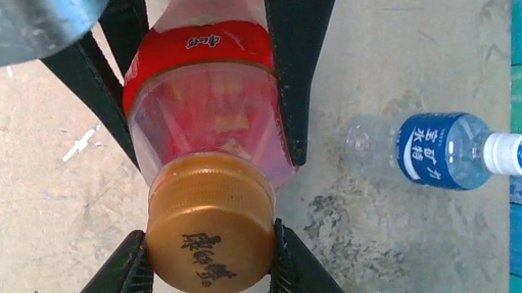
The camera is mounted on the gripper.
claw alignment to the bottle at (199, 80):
0.4 cm to the left, 2.8 cm up
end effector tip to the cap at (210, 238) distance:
1.2 cm
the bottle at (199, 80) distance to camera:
11.5 cm
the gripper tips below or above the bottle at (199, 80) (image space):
below
